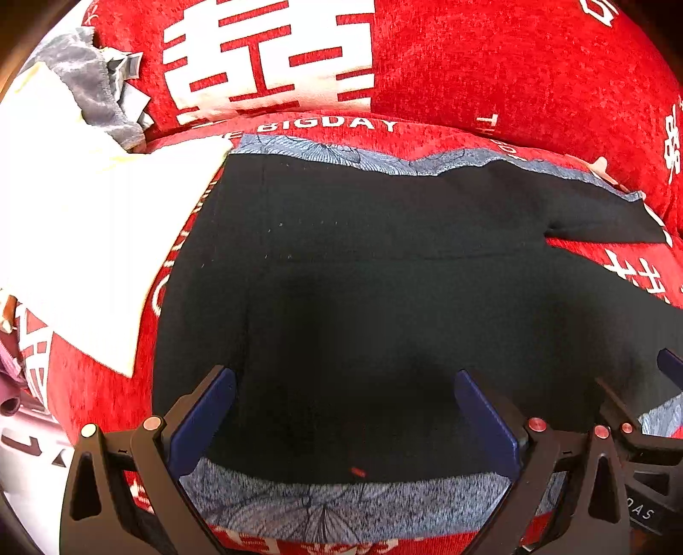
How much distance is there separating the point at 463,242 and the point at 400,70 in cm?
30.3

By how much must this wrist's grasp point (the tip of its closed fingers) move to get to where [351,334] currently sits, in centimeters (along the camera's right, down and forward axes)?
(0.5, -1.1, 1.3)

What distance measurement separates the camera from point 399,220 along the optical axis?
0.189 metres

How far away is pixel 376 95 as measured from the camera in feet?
1.037

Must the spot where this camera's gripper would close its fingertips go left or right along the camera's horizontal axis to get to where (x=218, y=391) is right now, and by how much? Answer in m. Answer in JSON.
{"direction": "left", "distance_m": 0.051}

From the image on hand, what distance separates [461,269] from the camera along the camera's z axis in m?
0.154

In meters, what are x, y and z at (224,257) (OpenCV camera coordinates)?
(-0.082, -0.023, 0.169)

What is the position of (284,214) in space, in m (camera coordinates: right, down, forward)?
(-0.044, -0.057, 0.189)

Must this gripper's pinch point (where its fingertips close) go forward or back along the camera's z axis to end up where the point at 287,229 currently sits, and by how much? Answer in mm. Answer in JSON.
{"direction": "forward", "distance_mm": 51}

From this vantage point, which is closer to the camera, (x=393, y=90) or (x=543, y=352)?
(x=543, y=352)

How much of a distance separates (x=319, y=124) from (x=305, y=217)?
0.683ft

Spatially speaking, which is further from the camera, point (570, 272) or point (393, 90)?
point (393, 90)

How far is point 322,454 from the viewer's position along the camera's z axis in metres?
0.121

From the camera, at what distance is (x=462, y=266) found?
0.510 feet

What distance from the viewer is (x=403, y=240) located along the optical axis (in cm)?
17.1

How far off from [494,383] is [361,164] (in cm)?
23.6

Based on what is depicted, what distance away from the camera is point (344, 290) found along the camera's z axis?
0.152 meters

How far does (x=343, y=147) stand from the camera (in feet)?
0.900

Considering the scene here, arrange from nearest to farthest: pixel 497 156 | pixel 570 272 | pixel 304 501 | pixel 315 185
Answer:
pixel 304 501, pixel 570 272, pixel 315 185, pixel 497 156

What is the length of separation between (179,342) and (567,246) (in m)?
0.321

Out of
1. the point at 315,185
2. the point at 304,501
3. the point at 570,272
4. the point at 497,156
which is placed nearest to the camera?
the point at 304,501

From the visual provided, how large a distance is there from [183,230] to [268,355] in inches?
5.82

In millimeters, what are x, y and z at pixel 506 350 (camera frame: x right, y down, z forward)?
(96, 35, 131)

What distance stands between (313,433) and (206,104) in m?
0.498

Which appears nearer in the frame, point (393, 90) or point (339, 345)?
point (339, 345)

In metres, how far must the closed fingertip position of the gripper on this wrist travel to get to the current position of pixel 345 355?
0.009

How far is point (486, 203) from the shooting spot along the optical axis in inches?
7.73
